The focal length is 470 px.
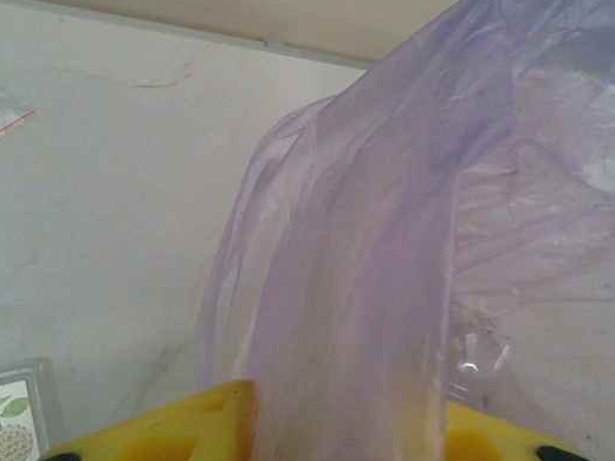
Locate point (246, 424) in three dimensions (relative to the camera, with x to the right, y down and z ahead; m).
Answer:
(-0.010, 0.032, 0.077)

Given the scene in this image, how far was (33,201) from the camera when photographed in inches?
13.16

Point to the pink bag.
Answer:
(393, 242)

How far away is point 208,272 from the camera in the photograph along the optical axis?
379 millimetres

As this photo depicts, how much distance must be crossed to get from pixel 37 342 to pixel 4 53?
233 millimetres

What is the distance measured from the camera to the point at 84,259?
33.7cm

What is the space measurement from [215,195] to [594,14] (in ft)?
1.054

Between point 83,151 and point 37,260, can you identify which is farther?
point 83,151

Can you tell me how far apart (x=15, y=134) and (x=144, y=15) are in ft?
0.648

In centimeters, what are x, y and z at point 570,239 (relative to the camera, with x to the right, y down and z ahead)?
(12.6, 0.4, 22.4)

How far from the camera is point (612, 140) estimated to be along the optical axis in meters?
0.185

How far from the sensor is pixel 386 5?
1.741 feet

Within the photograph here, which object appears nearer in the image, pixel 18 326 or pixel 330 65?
pixel 18 326

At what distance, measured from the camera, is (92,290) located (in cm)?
33.3

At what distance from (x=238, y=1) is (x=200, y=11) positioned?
41mm

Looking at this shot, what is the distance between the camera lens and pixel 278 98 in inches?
19.32

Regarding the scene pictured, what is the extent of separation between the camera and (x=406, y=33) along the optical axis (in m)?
0.587

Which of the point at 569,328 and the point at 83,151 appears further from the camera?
the point at 83,151
